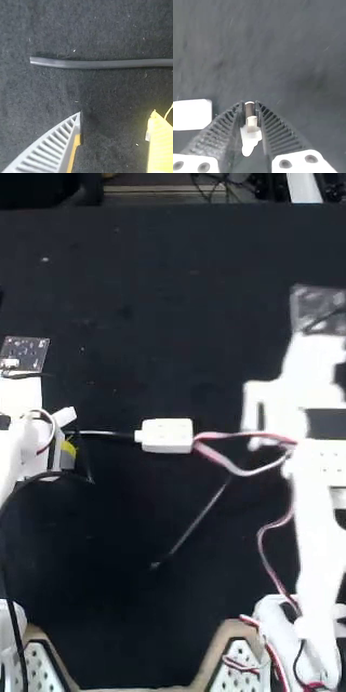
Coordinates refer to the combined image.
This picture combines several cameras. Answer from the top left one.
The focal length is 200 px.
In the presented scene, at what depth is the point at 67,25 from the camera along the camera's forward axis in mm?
120

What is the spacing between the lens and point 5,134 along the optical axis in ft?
0.44

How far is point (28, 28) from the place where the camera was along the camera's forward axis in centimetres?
12.2

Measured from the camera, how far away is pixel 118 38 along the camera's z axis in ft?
0.39

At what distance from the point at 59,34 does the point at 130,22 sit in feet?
0.14

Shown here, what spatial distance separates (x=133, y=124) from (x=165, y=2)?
7.6cm

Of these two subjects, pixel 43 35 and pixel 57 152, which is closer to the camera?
pixel 57 152

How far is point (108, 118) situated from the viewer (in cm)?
12.8

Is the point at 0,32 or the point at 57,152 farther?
the point at 0,32

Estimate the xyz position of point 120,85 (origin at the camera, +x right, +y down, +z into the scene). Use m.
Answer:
(0.021, 0.000, 0.124)

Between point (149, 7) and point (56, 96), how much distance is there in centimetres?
7.8

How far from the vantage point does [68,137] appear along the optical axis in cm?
10.1

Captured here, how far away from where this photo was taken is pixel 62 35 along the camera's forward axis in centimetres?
12.1

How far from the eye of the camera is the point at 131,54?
12.0 cm

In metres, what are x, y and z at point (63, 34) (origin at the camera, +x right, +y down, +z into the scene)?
(-0.014, -0.031, 0.121)

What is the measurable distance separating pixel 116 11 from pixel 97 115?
0.06 m

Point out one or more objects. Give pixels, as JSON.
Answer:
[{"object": "black cord", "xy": [142, 64]}]
